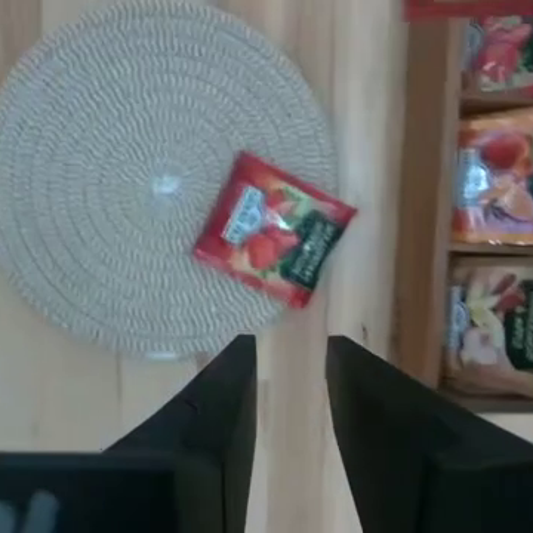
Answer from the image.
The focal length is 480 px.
[request] How far apart are the fingertips and the red strawberry tea sachet at (279, 222)?
[reply] 6.5 in
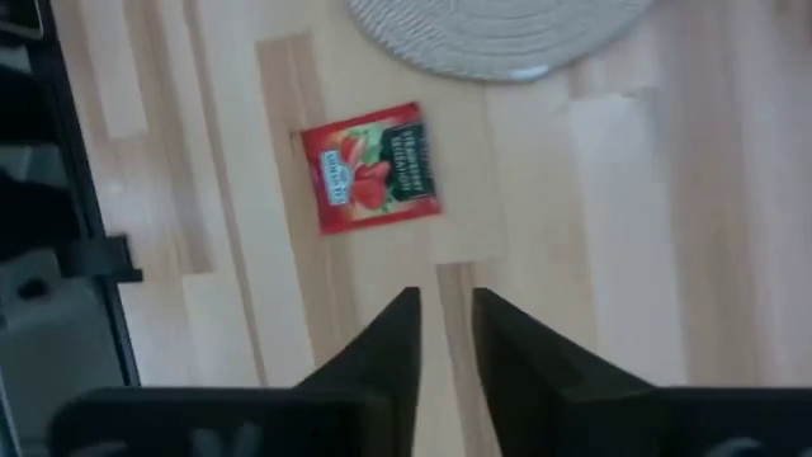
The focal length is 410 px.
[request] How far apart are the fingertips and the red strawberry tea sachet at (368, 151)?
[reply] 6.0 in
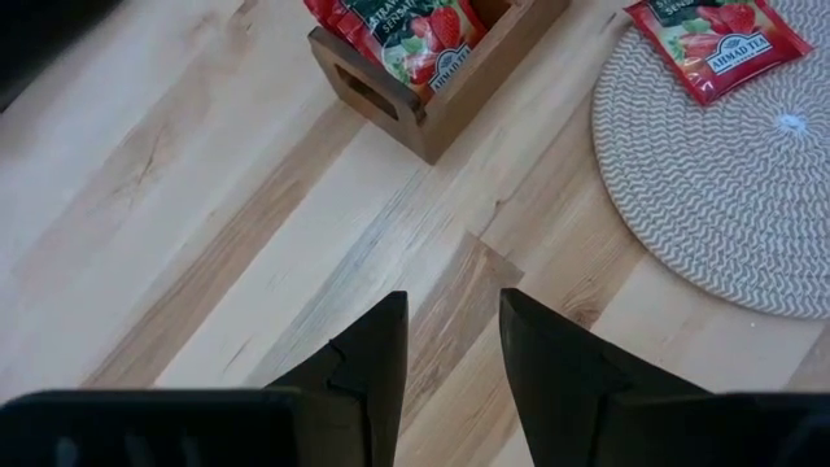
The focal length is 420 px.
[request] How far apart are the fingertips and the wooden tray at (428, 125)?
[reply] 4.8 in
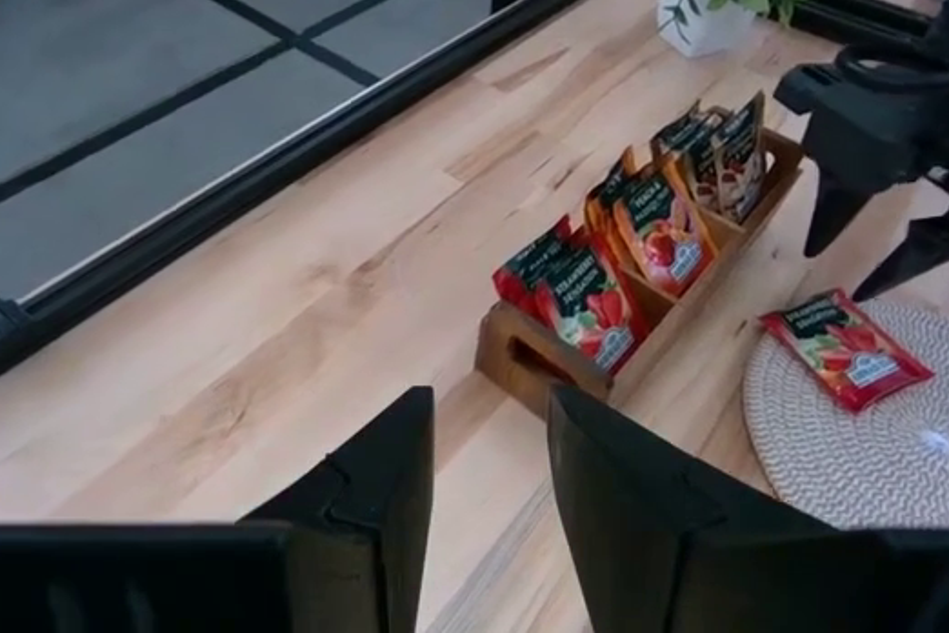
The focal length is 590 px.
[request] How far apart are the fingertips and the wooden tray at (524, 359)?
[reply] 7.8 in
